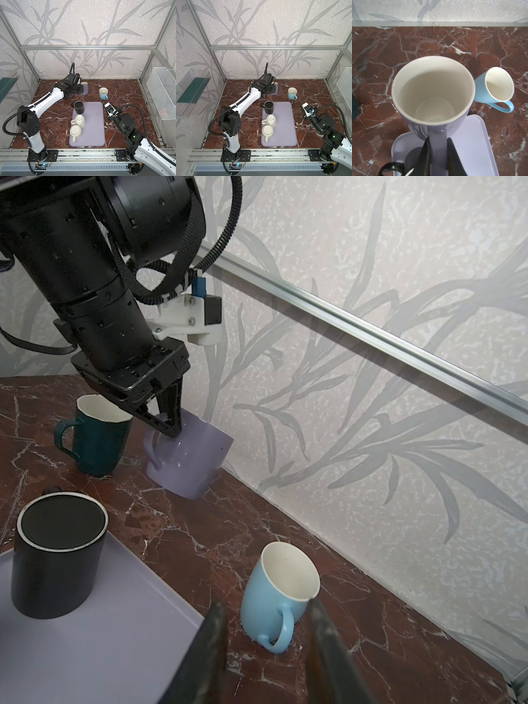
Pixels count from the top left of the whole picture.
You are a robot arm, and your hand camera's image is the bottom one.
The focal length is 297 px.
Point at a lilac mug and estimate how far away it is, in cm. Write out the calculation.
Pixel: (188, 459)
Endpoints: (145, 432), (218, 473)
Size in the image = √((218 − 145)² + (473 − 432)²) = 84 px
Real size ≈ 9.3 cm
Depth = focal length × real size ÷ size in the image = 297 × 9.3 ÷ 84 = 32.9 cm
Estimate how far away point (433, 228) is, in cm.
48.6
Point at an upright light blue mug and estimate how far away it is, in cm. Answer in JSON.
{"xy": [278, 592], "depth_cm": 34.1}
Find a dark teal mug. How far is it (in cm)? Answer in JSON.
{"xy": [95, 441], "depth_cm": 47.1}
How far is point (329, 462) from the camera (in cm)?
64.3
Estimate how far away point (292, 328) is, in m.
0.615
